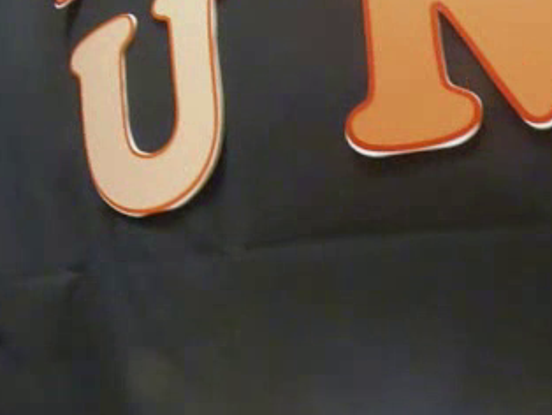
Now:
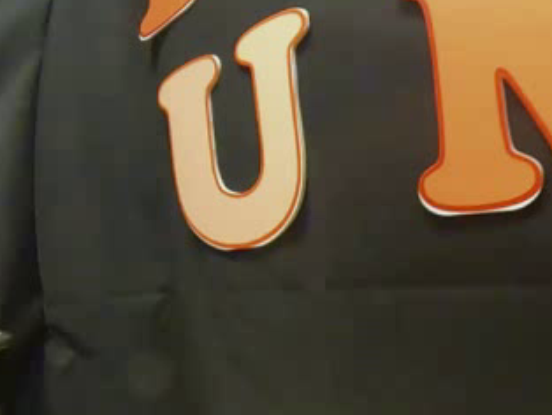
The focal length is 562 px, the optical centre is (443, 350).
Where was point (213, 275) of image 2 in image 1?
[126, 245]
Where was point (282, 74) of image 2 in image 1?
[201, 25]
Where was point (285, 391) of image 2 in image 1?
[206, 364]
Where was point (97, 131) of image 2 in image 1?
[7, 102]
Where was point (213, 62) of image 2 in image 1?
[129, 20]
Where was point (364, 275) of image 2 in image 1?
[287, 228]
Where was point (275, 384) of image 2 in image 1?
[194, 357]
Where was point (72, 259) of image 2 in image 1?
out of view
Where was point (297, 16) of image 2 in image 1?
out of view
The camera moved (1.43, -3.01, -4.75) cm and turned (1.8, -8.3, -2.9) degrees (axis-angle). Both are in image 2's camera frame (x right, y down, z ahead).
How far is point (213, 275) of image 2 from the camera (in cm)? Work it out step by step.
Match in image 1: (126, 245)
Lens distortion: too large to triangulate
Depth ≈ 67.0 cm
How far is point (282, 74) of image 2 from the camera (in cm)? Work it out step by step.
Match in image 1: (201, 25)
Lens distortion: too large to triangulate
Depth ≈ 54.2 cm
